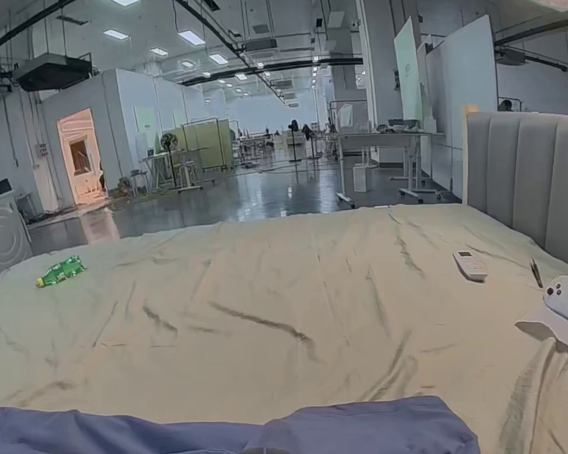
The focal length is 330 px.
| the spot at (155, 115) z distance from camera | 24 feet. |
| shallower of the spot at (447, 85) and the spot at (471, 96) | The spot at (471, 96). |
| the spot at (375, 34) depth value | 18 feet. |
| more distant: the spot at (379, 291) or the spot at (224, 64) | The spot at (224, 64). |
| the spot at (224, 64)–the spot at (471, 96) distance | 20 feet. |
